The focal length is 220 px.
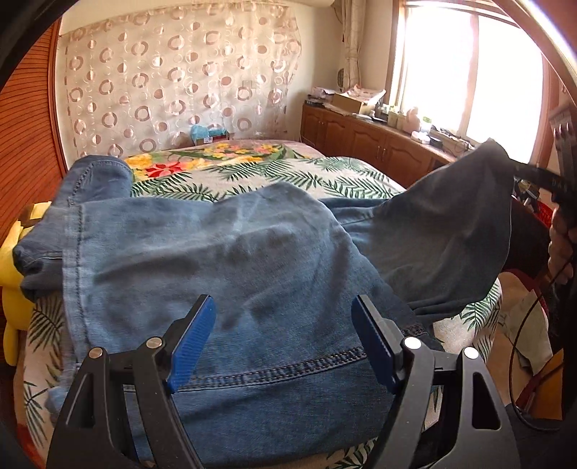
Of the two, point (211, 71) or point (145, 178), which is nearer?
point (145, 178)

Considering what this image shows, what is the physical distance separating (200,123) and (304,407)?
214.8 centimetres

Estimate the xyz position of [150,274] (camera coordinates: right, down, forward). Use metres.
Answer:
(-0.112, 0.027, 0.165)

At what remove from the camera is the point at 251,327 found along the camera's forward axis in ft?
0.516

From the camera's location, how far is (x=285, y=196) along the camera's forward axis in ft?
0.896

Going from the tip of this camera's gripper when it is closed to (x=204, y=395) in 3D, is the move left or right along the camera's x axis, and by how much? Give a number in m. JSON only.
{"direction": "left", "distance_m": 0.050}

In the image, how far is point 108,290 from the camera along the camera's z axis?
0.146 m

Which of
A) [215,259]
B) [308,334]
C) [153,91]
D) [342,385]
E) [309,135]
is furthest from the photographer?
[309,135]

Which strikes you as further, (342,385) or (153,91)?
(153,91)

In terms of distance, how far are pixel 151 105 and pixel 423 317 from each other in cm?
214.4

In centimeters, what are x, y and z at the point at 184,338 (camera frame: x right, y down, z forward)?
(-3.9, 3.8, 7.7)

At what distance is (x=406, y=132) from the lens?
54.06 inches

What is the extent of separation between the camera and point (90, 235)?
5.86 inches

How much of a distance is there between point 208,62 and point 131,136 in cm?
93.7

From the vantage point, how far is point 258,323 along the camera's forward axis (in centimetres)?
16.0

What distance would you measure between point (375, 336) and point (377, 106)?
2074 mm

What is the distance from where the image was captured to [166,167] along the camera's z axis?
3.300ft

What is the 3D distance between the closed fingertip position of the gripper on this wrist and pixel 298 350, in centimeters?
4.4

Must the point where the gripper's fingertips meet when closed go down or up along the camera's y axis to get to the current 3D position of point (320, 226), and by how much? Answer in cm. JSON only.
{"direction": "up", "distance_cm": 5.2}

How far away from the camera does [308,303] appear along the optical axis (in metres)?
0.172

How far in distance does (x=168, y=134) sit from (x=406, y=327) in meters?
2.132

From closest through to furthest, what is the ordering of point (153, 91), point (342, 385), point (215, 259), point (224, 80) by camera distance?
point (342, 385)
point (215, 259)
point (153, 91)
point (224, 80)

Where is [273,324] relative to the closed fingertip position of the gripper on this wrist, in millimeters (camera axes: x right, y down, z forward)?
(-7, 27, 29)

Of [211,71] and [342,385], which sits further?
[211,71]

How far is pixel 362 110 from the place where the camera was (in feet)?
4.969

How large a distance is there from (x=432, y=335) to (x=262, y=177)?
1.165ft

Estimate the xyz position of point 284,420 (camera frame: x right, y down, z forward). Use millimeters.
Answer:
(1, 110, 105)
